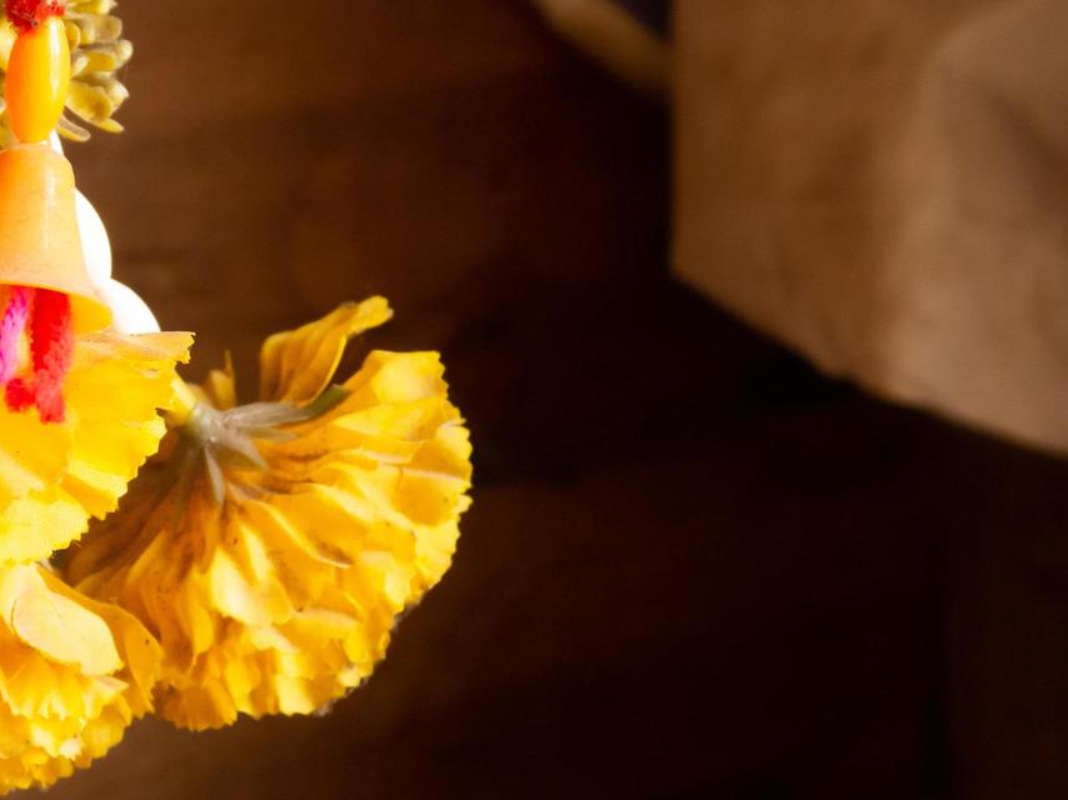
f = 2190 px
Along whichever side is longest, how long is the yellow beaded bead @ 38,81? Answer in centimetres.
About 1.5 centimetres, I think.
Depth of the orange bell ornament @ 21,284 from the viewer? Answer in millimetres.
Close to 263 millimetres.
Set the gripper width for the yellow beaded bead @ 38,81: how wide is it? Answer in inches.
It measures about 0.3 inches.
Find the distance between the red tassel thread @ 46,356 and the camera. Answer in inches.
The camera is 10.4 inches from the red tassel thread @ 46,356.
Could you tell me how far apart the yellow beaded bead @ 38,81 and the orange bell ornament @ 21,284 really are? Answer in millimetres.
Close to 27 millimetres.
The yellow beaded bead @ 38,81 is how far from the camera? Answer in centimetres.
The camera is 27.2 centimetres from the yellow beaded bead @ 38,81.
